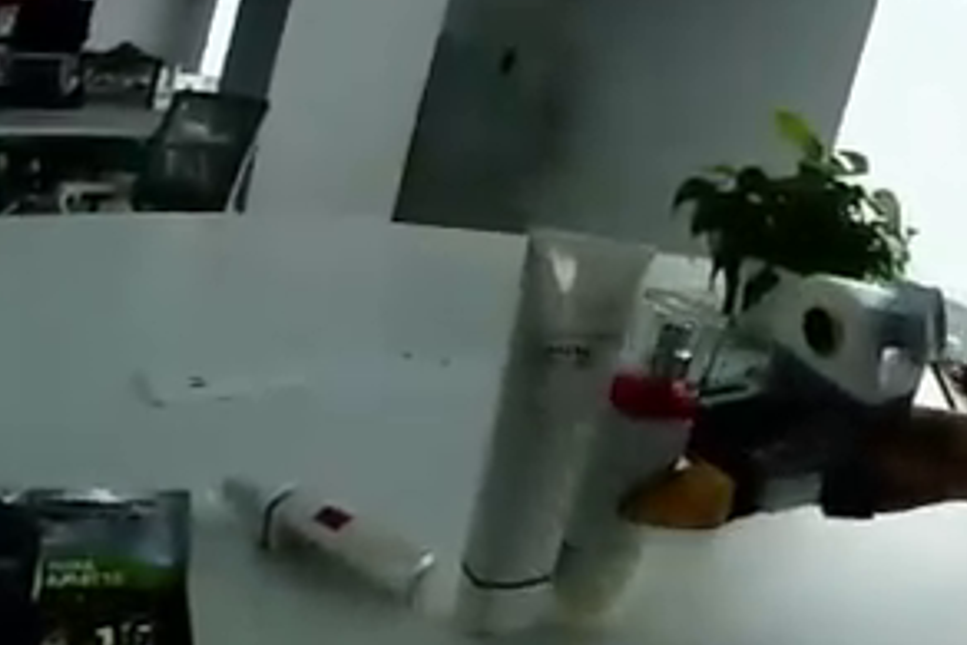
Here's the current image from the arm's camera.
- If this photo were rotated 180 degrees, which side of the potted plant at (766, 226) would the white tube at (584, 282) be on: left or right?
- right
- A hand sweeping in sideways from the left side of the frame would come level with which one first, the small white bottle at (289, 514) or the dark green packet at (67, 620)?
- the dark green packet
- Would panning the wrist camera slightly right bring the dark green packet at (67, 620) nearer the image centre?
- no
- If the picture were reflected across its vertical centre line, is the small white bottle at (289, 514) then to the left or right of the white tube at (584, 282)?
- right
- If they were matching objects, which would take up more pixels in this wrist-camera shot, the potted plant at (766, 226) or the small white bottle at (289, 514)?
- the small white bottle
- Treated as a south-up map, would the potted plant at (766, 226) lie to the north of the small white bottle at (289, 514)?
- no
